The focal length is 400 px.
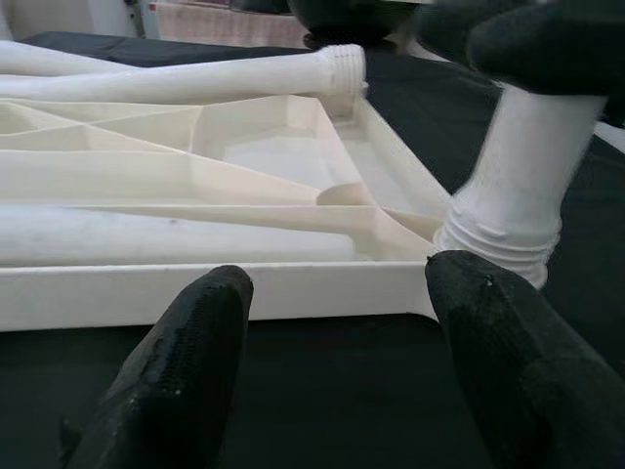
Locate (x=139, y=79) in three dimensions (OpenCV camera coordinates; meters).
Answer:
(-0.163, -0.145, 0.364)

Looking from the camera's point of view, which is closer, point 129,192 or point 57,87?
point 129,192

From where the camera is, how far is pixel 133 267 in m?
0.167

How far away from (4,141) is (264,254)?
21.2 centimetres

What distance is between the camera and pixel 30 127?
0.970 feet

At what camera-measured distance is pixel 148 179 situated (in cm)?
26.4

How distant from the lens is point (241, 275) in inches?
3.90

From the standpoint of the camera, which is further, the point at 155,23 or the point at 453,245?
the point at 155,23

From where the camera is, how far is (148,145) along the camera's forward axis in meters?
0.269

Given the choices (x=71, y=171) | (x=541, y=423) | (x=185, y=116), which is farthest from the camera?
(x=185, y=116)

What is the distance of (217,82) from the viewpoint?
37.5 centimetres

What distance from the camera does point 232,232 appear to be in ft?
0.663

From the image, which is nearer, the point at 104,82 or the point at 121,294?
the point at 121,294

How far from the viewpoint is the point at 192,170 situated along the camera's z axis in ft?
0.866

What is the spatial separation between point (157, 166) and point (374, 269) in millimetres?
167

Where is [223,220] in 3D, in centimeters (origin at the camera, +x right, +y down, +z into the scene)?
(-5.0, -0.8, 21.7)

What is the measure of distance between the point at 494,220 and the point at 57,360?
0.195 meters

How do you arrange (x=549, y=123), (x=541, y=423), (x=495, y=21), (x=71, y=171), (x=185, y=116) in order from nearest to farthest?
(x=541, y=423) < (x=495, y=21) < (x=549, y=123) < (x=71, y=171) < (x=185, y=116)

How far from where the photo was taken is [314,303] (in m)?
0.191

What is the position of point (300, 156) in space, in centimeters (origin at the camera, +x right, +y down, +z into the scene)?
(-1.3, -7.1, 35.6)

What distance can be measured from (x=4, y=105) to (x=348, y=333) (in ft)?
1.022

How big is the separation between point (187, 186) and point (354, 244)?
4.87 inches

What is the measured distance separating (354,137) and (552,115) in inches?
10.51
